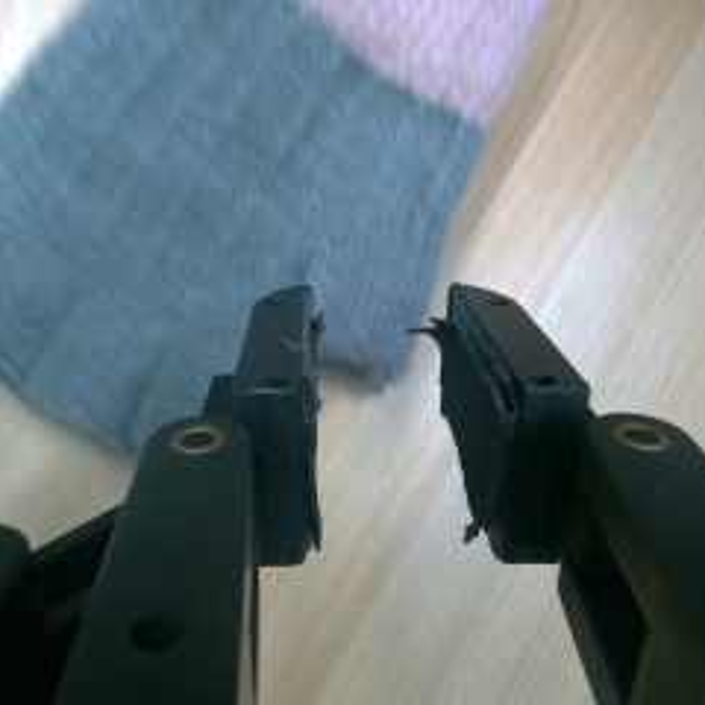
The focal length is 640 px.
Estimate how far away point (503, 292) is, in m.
0.17
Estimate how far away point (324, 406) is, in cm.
15.9
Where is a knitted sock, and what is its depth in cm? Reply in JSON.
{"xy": [201, 168], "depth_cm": 15.9}
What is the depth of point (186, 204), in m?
0.16
